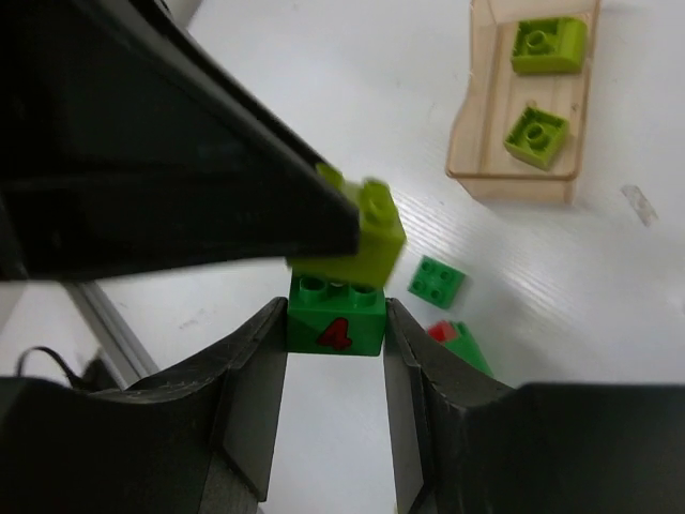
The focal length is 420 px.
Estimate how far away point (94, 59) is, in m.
0.090
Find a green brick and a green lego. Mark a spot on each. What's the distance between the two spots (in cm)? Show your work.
Green brick: pixel (334, 318), depth ~ 13.3 cm
Green lego: pixel (548, 45), depth ~ 30.5 cm
Offset in the image plane ~ 22.9 cm
Depth offset = 30.5 - 13.3 = 17.2 cm
Distance = sqrt(offset in the image plane**2 + depth offset**2) = sqrt(22.9**2 + 17.2**2) = 28.6 cm
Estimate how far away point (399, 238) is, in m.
0.122
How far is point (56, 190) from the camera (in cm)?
10.1
